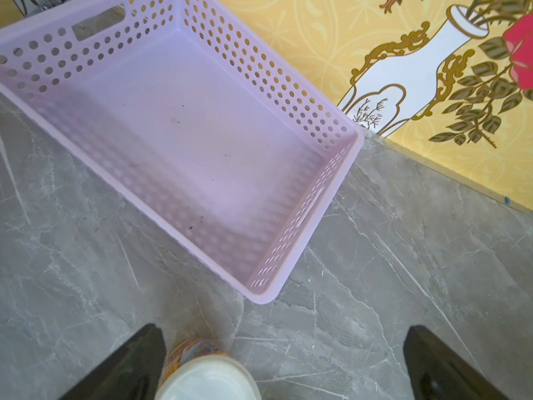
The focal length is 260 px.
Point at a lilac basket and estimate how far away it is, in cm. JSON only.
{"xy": [170, 99], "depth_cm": 36.1}
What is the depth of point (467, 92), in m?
0.401
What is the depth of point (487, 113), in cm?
42.4
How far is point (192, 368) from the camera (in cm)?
14.7
